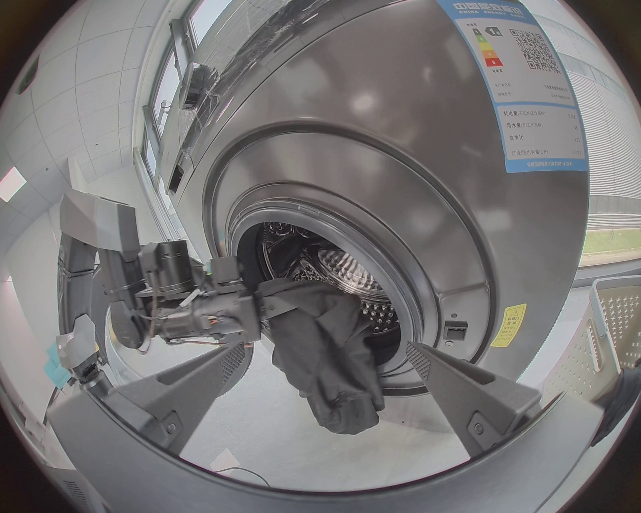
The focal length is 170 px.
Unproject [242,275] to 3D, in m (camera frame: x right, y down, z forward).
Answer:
(-0.097, 0.023, 0.201)

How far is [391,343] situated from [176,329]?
1.041ft

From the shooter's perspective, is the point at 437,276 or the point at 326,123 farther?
the point at 437,276

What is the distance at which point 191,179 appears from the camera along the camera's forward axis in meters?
0.218

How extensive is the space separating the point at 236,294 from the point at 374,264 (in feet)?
0.504

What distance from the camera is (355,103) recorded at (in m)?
0.081

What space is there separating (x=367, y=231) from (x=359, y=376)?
22.1 cm

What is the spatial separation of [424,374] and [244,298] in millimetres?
160

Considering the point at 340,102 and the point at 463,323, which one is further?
the point at 463,323

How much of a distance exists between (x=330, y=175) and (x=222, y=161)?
0.139m

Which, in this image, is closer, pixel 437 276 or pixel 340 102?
pixel 340 102

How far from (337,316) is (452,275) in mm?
133

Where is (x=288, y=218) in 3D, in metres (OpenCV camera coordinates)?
(-0.032, -0.037, 0.164)

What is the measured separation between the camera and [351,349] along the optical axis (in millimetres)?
220

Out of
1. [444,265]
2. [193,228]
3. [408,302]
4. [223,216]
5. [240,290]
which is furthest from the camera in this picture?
[193,228]

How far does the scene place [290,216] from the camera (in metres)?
0.161

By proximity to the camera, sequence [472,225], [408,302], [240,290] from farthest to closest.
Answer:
[240,290]
[408,302]
[472,225]

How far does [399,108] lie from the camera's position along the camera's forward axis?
0.235ft

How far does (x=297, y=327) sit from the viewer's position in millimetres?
210

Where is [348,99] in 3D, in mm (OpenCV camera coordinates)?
(16, -94, 81)

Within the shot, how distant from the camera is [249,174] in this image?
0.552ft

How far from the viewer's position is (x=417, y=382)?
211 mm

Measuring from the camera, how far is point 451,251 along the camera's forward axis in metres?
0.103
